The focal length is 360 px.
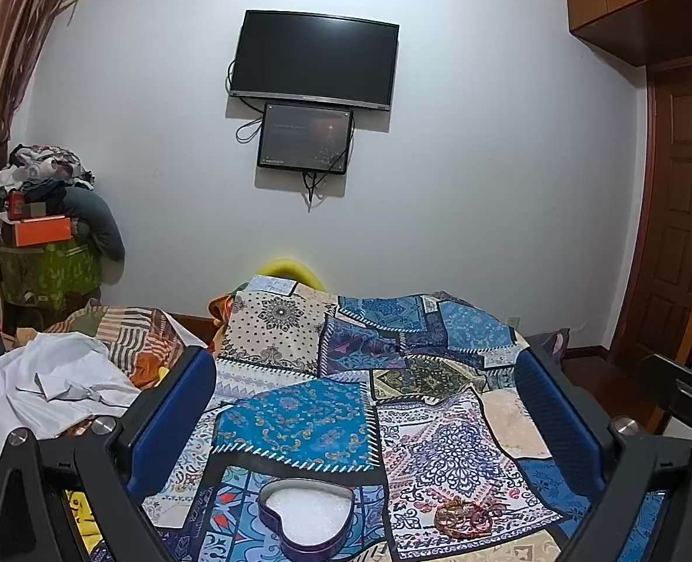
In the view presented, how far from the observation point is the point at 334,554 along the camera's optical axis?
0.917 feet

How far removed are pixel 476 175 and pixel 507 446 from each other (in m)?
1.491

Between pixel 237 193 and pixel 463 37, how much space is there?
4.509ft

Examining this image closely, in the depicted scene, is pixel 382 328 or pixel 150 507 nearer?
pixel 150 507

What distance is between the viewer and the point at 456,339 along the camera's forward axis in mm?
917

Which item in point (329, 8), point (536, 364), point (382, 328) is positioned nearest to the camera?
point (536, 364)

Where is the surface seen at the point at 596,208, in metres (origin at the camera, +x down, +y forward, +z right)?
(-0.403, 1.731, 1.492)

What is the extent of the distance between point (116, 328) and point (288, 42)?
135.9cm

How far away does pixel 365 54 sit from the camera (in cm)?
138.1

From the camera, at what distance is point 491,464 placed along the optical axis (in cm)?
37.1

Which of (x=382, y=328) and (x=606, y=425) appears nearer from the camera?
(x=606, y=425)

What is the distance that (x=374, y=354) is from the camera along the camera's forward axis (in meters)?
0.875

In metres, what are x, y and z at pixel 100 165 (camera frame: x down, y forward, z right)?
(-0.557, 1.464, -1.278)

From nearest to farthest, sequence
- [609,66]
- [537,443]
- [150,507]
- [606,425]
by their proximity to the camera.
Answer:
1. [606,425]
2. [150,507]
3. [537,443]
4. [609,66]

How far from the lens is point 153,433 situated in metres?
0.078

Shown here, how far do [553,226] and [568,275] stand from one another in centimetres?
32.9

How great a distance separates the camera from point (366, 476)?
0.404 m

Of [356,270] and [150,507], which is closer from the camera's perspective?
[150,507]

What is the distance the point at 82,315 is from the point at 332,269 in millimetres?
1130

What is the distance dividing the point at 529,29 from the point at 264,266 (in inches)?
75.90

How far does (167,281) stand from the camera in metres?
1.663

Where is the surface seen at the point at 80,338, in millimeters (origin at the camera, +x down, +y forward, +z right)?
(183, 812, -759)

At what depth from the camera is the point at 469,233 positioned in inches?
67.52
